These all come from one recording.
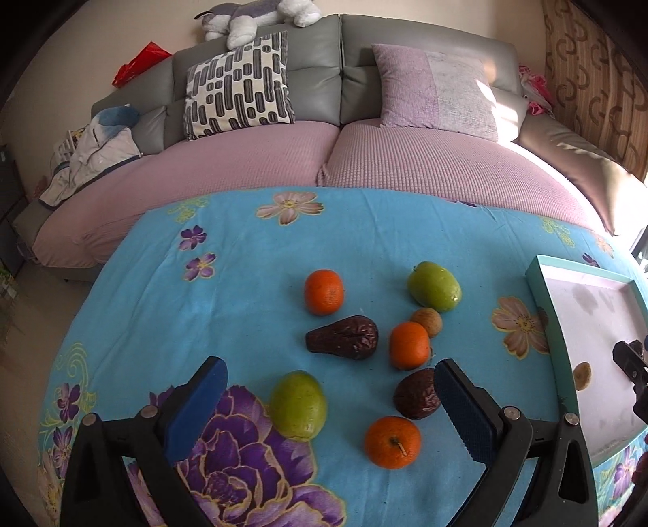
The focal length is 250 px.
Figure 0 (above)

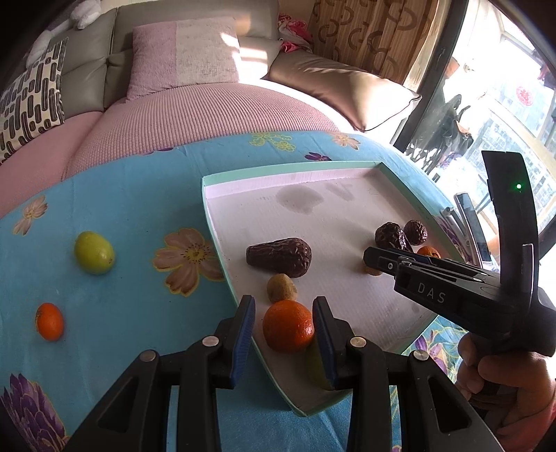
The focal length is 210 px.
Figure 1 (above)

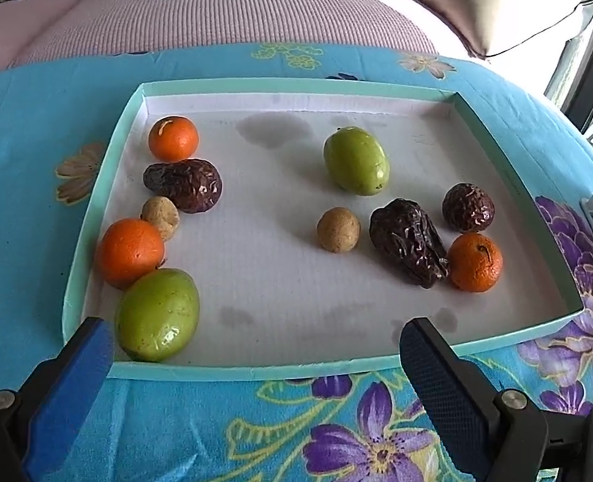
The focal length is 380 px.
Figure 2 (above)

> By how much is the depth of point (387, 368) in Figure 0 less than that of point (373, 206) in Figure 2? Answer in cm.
7.3 centimeters
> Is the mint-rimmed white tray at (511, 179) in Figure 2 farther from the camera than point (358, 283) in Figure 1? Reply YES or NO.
YES
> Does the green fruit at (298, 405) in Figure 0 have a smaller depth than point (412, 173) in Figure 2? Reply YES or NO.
YES
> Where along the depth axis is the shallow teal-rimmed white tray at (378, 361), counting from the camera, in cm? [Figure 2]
Approximately 16.4 centimeters
